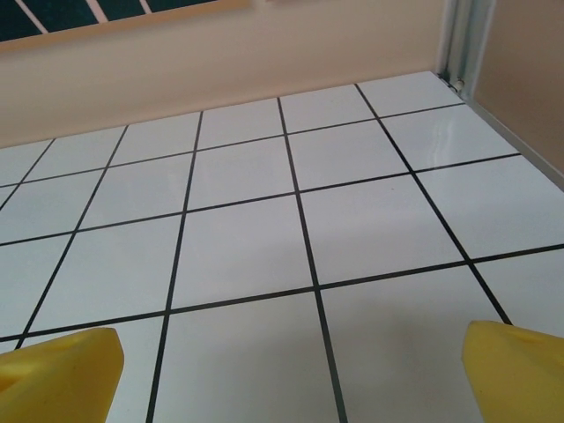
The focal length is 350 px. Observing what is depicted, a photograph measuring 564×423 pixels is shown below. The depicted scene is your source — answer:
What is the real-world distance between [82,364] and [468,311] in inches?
7.77

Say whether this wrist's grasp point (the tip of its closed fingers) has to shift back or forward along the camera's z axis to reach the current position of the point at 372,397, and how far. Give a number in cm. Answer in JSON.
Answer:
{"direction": "forward", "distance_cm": 8.1}

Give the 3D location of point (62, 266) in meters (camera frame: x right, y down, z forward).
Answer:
(-0.177, 0.041, 0.278)

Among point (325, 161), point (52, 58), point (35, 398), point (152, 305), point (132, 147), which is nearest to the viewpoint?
point (35, 398)

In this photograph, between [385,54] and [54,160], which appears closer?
[54,160]

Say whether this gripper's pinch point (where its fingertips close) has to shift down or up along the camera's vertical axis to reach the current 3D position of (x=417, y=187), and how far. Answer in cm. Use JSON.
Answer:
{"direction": "up", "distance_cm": 5.7}

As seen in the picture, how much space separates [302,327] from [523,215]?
178 mm

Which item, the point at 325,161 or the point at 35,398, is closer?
the point at 35,398

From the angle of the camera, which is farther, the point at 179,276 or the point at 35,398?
the point at 179,276

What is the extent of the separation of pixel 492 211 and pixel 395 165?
0.291 ft

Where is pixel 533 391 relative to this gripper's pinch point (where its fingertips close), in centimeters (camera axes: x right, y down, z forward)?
(4.7, 0.0, -2.5)

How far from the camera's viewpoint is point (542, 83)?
34.2 cm

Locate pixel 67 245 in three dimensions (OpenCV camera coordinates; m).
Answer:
(-0.184, 0.026, 0.296)

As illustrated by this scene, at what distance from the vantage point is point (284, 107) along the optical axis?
42.6 cm

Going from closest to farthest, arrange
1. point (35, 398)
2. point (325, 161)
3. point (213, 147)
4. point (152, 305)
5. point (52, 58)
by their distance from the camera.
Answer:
point (35, 398)
point (152, 305)
point (325, 161)
point (213, 147)
point (52, 58)

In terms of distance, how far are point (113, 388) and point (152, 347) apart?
132 millimetres

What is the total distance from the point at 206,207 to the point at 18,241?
0.17 meters

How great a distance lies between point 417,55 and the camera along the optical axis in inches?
18.52

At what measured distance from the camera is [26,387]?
63 mm

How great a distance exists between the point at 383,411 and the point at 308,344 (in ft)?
0.17

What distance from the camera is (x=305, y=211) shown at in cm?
28.4

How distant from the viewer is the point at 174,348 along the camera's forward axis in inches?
8.28

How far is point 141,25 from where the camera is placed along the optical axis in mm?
418

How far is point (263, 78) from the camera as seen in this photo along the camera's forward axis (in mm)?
472

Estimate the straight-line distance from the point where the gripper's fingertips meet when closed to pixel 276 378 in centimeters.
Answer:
11.0

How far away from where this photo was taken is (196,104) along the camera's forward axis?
486 mm

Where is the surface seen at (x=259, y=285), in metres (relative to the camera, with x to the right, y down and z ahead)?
(-0.015, 0.047, 0.236)
